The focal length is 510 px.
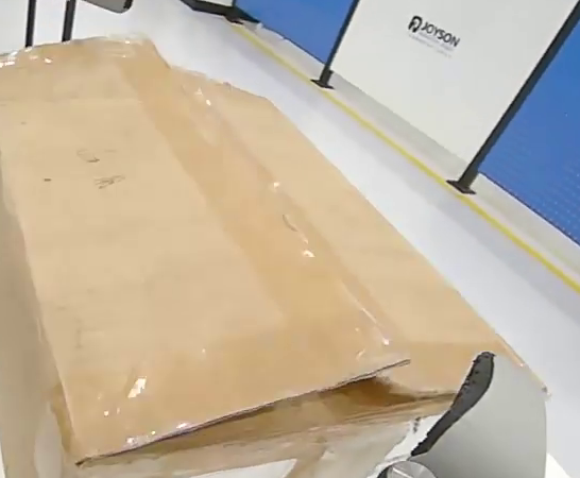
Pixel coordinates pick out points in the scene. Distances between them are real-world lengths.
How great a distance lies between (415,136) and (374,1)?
911mm

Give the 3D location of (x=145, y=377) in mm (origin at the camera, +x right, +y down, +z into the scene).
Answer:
(-53, 49, 173)

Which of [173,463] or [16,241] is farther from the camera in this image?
[16,241]

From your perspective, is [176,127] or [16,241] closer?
[16,241]

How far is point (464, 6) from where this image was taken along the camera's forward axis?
3.301m

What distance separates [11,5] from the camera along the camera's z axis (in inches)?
113.68

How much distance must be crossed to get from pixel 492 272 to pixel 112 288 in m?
2.434

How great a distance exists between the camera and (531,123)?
3077 millimetres

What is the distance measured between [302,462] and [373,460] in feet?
0.162

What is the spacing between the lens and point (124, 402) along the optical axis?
0.163 meters

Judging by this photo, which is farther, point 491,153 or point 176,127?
point 491,153

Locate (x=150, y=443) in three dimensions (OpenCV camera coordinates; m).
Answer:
(-0.047, 0.068, 0.157)

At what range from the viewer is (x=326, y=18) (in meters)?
4.021

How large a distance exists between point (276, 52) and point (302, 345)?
4.190 m

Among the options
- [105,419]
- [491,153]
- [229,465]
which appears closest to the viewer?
[105,419]

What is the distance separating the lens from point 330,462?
22.5 cm

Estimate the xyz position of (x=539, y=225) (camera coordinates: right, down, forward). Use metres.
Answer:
(1.332, -0.054, 3.136)

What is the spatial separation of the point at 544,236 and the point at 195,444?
3230mm

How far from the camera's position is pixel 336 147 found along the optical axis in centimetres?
298.2

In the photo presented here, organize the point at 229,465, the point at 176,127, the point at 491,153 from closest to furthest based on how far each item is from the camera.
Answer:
the point at 229,465, the point at 176,127, the point at 491,153

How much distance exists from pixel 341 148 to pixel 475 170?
0.834m

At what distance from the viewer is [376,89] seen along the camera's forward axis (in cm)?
376.1

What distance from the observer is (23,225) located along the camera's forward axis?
21.5 cm
